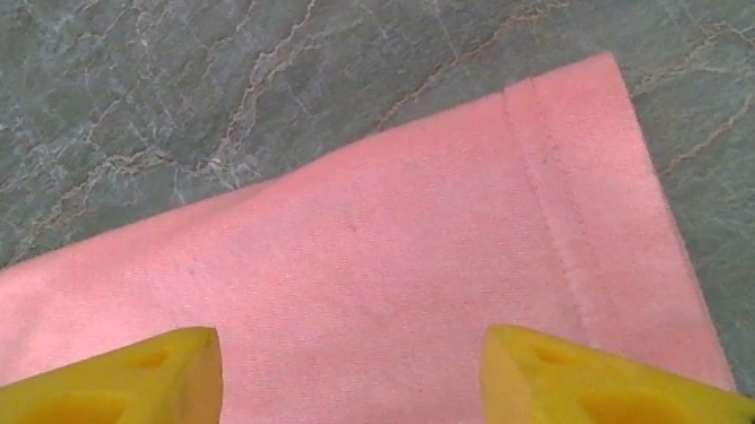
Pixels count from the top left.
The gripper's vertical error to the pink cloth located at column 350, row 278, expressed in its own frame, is 2.7 cm down.
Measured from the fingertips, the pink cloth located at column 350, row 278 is 5.6 cm away.
